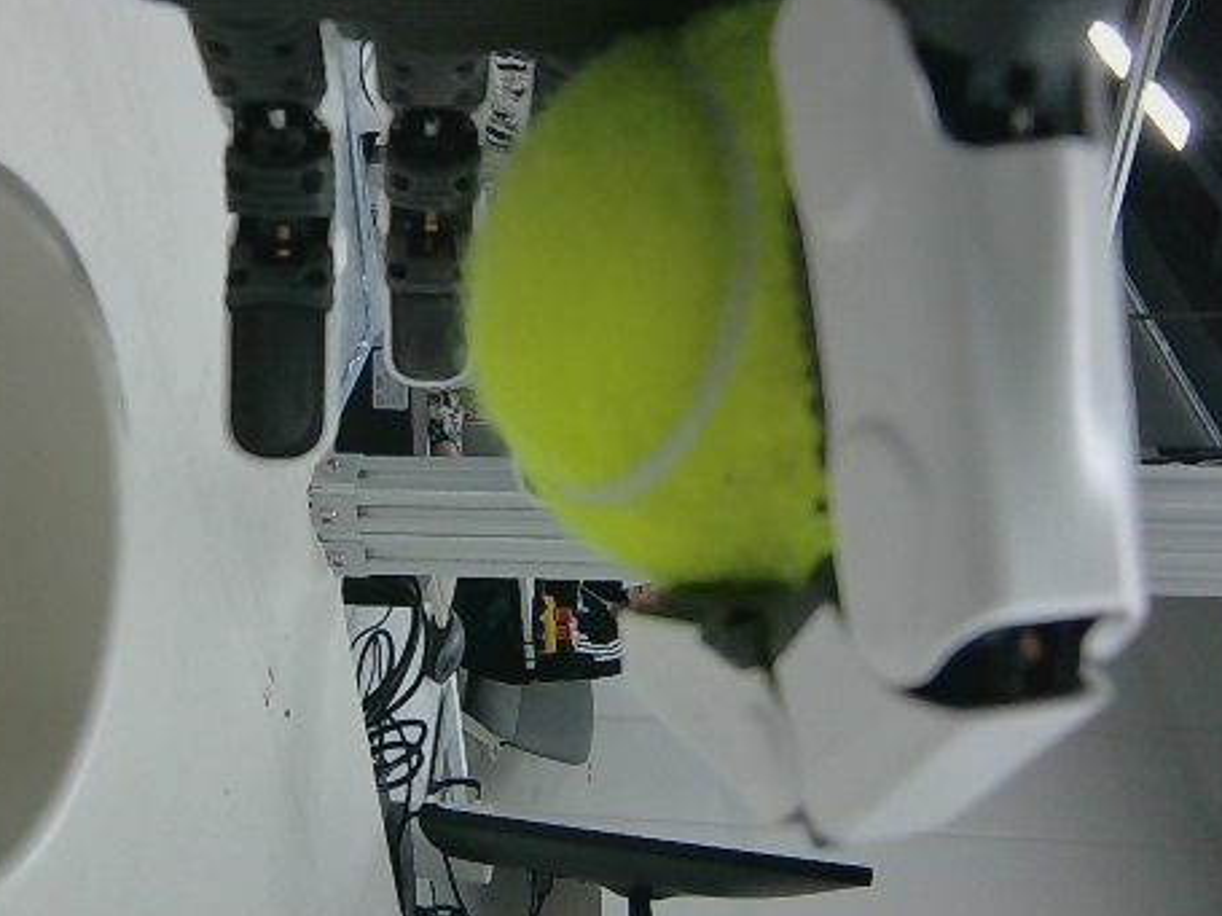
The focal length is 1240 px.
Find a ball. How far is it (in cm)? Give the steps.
Position in the image: (651, 299)
Edges: (611, 49), (662, 584)
Span in the image = √((662 − 611)² + (584 − 49)²) = 537 px
Actual span ≈ 4.3 cm
Distance from the camera = focal length × actual span ÷ span in the image = 1240 × 4.3 ÷ 537 = 9.9 cm
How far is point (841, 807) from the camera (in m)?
0.087
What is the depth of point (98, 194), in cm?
39.7
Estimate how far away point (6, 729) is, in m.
0.187
